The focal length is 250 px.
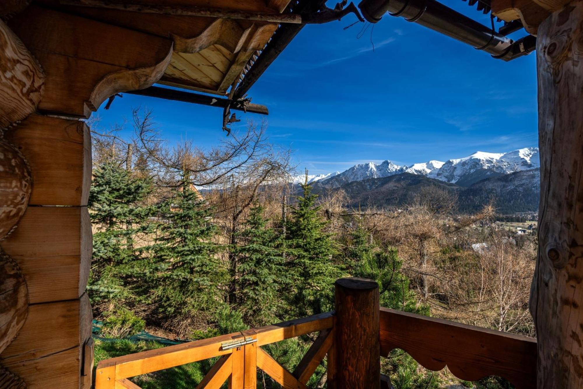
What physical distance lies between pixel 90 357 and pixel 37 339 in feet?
0.59

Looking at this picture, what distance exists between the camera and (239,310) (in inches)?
259

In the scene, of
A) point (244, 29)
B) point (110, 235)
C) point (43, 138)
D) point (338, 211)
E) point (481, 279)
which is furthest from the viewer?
point (338, 211)

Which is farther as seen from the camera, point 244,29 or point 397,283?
point 397,283

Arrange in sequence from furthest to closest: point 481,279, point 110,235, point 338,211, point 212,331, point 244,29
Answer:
point 338,211 > point 481,279 > point 110,235 > point 212,331 > point 244,29

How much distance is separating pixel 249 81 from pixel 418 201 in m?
17.6

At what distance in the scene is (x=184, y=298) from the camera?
6211 millimetres

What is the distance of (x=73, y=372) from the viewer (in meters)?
0.81

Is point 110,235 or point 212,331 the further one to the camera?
point 110,235

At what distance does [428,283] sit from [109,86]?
12.1 m

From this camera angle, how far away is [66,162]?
2.64ft

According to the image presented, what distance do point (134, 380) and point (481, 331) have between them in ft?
15.5

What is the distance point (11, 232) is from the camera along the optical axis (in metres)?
0.74

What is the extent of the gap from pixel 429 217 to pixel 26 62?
15.3 m

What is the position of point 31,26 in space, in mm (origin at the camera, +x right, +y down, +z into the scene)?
(-807, -523, 791)

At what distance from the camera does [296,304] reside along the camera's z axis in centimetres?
377

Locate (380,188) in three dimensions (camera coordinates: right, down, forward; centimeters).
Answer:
(2404, -174, 6900)

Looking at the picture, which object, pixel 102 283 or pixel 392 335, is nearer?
pixel 392 335

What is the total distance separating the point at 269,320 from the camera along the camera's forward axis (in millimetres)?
6801

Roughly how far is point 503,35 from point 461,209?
3679 centimetres

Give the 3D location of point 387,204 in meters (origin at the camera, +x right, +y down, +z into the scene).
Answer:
(12.90, 1.41, 34.31)

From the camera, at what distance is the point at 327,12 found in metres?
1.17

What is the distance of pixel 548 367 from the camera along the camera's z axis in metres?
0.84
